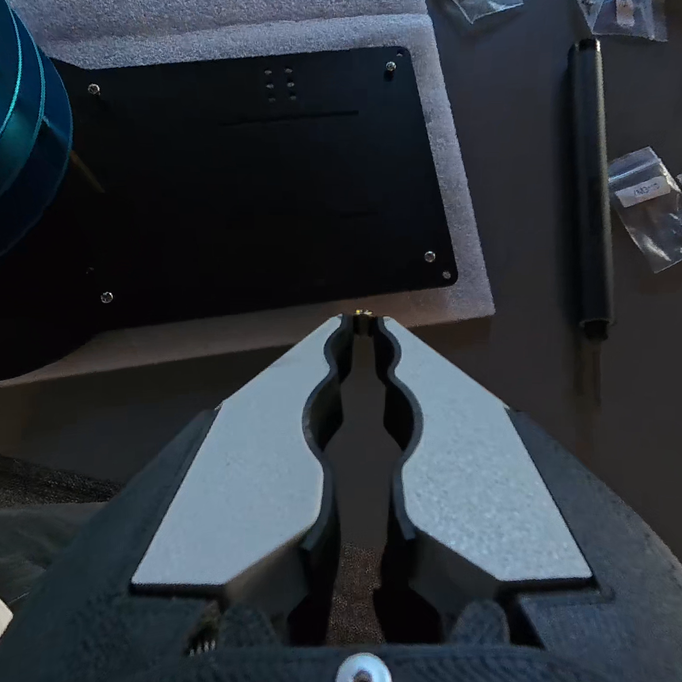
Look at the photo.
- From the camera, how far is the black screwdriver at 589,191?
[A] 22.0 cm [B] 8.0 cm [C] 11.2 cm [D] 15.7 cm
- [A] 22.0 cm
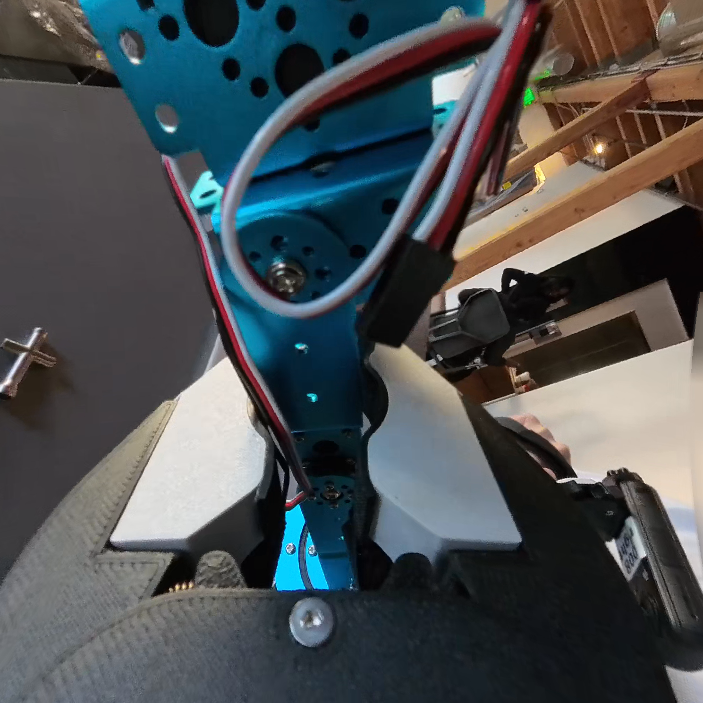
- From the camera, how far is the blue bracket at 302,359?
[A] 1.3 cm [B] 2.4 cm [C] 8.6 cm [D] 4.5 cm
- [C] 8.6 cm
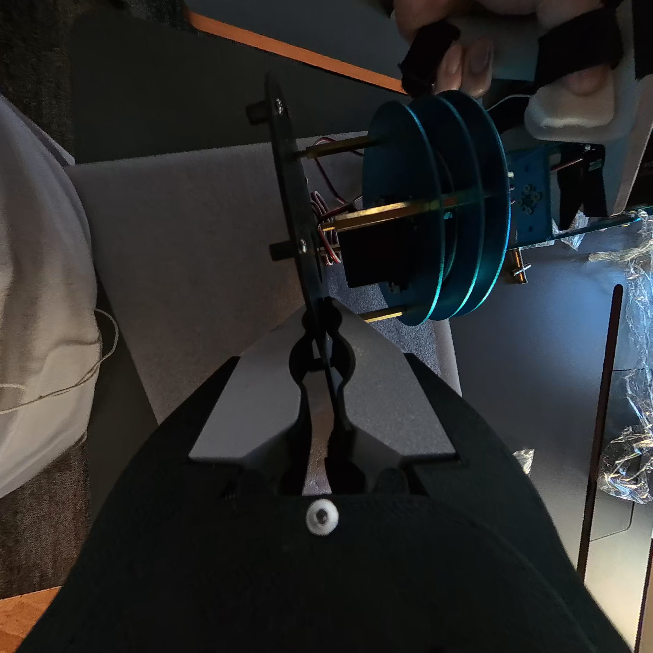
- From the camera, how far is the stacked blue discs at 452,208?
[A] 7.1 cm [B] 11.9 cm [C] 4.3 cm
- [B] 11.9 cm
